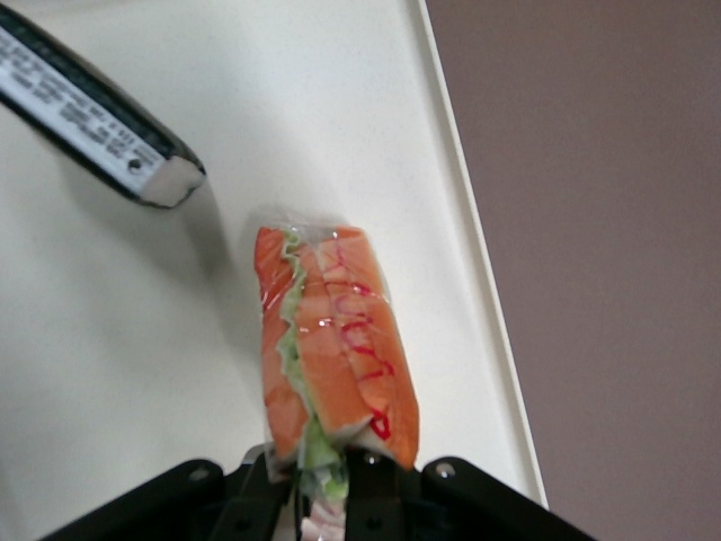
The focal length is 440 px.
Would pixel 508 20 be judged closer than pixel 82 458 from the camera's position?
No

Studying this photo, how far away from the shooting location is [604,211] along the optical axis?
0.805ft

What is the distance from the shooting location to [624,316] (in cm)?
25.5

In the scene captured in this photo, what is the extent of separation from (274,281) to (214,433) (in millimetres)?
104

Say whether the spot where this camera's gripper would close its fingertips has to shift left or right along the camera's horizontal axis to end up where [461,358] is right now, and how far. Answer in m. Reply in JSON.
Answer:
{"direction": "right", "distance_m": 0.062}

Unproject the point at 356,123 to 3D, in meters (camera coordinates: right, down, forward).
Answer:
(-0.004, -0.073, 0.214)

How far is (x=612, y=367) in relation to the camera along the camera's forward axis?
256mm

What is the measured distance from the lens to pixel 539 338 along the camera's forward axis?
245 mm

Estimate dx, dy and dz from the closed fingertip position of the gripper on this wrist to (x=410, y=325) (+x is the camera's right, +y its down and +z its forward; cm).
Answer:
(3.3, -2.5, 7.4)

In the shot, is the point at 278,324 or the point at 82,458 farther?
the point at 82,458

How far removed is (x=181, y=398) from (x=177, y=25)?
17.4cm

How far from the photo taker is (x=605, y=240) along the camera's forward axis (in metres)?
0.247

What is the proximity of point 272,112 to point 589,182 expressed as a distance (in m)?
0.176

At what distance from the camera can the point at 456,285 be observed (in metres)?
0.232

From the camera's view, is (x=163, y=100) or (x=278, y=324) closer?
(x=278, y=324)

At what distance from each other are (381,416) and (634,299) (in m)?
0.208

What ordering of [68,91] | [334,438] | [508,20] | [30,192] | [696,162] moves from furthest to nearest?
[696,162]
[508,20]
[30,192]
[68,91]
[334,438]

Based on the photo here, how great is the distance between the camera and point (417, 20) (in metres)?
0.213

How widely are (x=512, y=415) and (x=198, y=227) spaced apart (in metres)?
0.196

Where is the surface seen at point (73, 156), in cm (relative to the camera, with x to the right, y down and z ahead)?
(-9.7, -3.8, 14.3)

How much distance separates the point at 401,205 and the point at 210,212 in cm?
9.4

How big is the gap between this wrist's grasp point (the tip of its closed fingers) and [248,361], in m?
0.077

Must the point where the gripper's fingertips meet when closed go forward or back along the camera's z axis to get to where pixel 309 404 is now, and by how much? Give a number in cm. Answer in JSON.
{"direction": "back", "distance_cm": 3.6}

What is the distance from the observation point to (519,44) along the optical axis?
22.7 centimetres

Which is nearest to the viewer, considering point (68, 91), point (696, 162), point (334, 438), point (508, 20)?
point (334, 438)

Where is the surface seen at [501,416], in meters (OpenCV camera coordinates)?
(0.077, 0.082, 0.244)

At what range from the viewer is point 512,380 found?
240 millimetres
